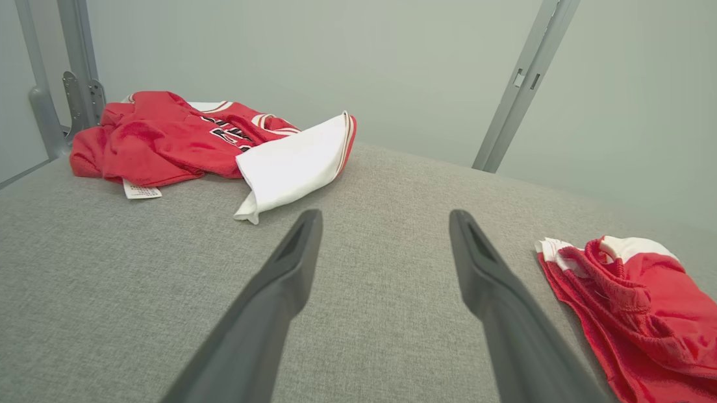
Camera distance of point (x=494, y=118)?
about 68.0 cm
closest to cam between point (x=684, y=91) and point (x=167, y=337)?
point (x=167, y=337)
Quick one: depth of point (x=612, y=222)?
about 40.5 cm
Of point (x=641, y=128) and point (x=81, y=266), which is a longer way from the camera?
point (x=641, y=128)
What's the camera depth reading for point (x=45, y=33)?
about 58.4 cm
